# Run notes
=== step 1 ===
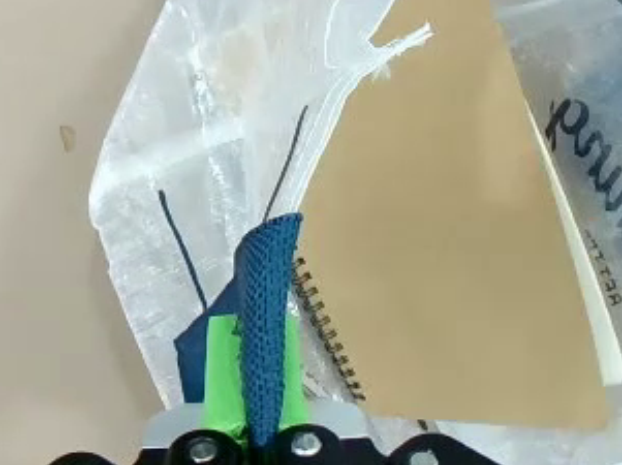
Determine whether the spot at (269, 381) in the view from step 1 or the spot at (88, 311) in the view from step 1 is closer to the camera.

The spot at (269, 381) in the view from step 1

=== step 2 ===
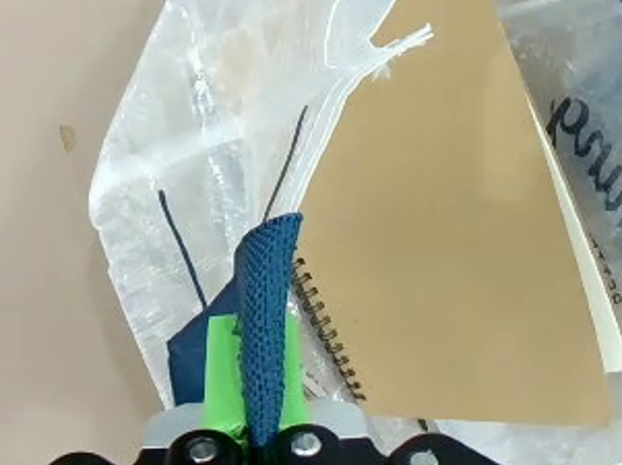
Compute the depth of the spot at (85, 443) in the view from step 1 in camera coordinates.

Roughly 34.6 centimetres

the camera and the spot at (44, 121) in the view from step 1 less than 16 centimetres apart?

No

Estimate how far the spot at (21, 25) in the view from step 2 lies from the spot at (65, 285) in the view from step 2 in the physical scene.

Roughly 13.2 centimetres

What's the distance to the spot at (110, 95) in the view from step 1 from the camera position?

Roughly 35.9 centimetres

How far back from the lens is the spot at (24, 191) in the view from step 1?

Roughly 34.2 centimetres

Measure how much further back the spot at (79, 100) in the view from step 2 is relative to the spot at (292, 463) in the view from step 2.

Roughly 24.5 centimetres

